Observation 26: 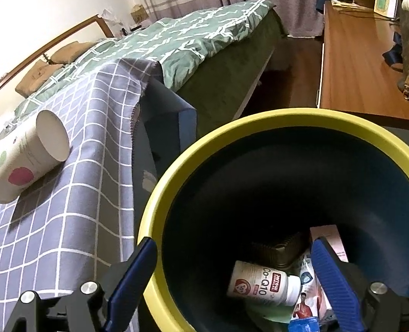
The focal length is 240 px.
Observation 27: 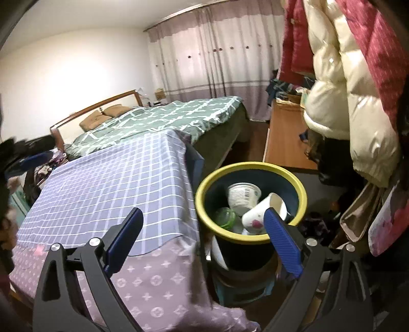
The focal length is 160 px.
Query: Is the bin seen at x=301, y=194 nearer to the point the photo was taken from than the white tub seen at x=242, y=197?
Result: yes
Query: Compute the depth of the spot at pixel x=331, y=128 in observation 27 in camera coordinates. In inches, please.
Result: 9.5 inches from the camera.
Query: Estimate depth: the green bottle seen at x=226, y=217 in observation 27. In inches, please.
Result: The depth is 14.1 inches.
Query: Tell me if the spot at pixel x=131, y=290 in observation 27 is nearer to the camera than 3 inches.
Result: no
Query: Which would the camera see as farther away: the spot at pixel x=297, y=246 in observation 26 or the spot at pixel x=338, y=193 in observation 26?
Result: Farther: the spot at pixel x=297, y=246 in observation 26
